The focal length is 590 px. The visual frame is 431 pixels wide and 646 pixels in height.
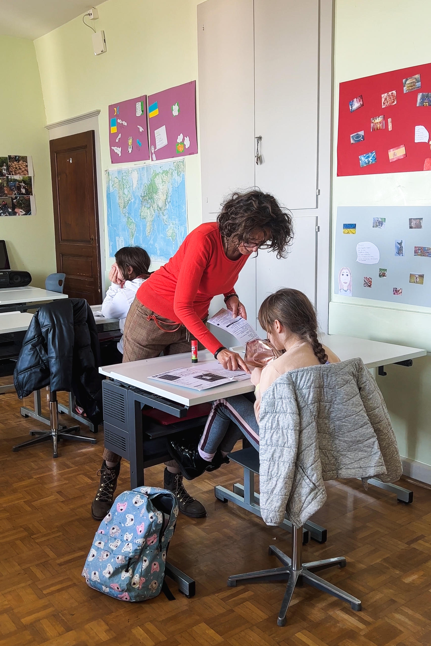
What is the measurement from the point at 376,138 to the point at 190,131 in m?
1.66

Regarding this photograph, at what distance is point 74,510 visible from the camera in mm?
2715

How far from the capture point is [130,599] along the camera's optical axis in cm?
202

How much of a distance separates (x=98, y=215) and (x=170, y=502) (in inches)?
152

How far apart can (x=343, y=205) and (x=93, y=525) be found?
2035mm

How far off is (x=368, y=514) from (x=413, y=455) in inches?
20.9

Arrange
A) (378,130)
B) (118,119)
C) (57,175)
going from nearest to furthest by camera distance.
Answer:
(378,130) < (118,119) < (57,175)

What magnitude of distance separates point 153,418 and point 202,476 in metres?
0.86

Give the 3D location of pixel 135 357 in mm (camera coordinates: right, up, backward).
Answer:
(-354, -152, -2613)

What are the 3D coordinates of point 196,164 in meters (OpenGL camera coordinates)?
(-0.13, 1.13, -4.25)

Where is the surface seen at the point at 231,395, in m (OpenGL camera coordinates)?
(0.05, -0.25, -2.04)

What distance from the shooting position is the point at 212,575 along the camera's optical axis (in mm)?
2188

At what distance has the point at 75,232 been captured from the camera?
5.91 m

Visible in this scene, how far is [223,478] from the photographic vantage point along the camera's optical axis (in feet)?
10.0

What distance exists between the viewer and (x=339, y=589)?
2.03 meters

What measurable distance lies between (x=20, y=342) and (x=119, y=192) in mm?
1993

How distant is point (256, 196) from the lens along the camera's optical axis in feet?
7.35

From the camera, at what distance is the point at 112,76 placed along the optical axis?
4.99 meters

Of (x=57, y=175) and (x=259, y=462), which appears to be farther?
(x=57, y=175)

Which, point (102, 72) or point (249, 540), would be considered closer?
point (249, 540)

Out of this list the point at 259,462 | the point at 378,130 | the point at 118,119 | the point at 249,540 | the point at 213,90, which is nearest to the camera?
the point at 259,462

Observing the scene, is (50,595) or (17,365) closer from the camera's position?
(50,595)

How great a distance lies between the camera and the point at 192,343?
246 cm
